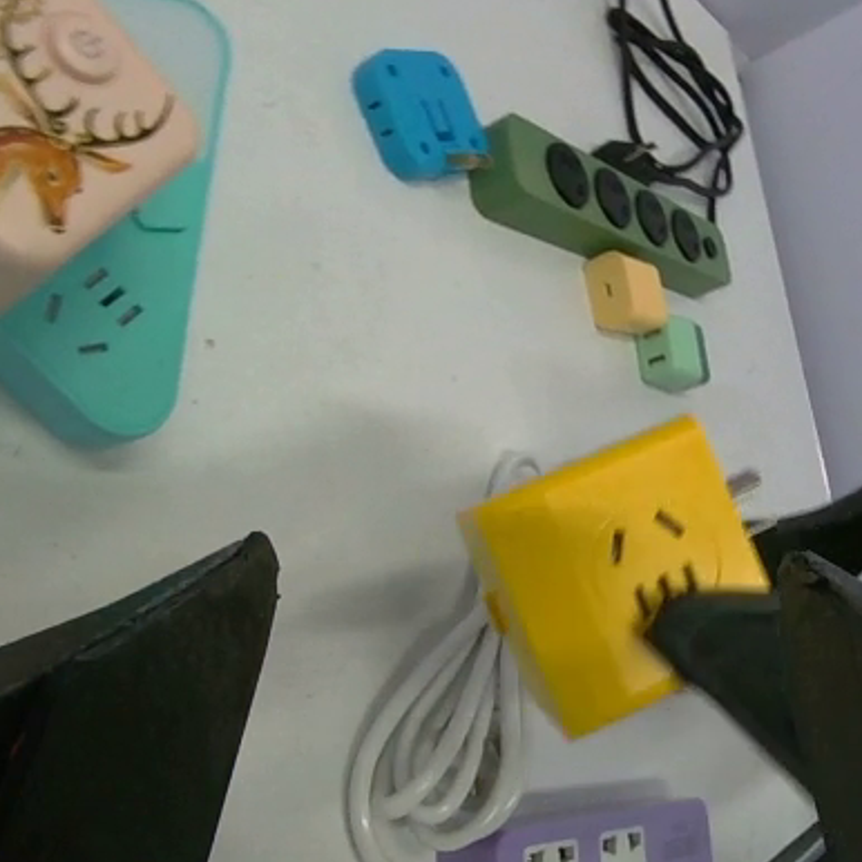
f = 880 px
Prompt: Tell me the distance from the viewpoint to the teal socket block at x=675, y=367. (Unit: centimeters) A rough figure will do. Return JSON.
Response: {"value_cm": 53}

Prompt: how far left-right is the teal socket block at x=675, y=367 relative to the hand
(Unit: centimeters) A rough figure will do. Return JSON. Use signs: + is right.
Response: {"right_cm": 7}

